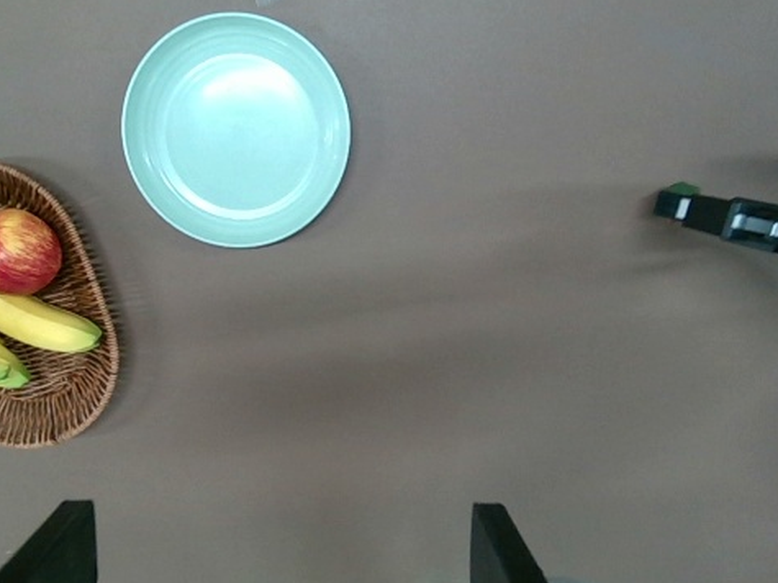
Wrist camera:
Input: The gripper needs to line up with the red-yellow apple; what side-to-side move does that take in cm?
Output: 24.8cm left
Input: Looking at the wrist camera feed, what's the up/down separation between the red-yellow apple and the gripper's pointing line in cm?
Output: 4.9cm up
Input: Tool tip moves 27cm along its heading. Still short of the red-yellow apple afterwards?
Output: yes
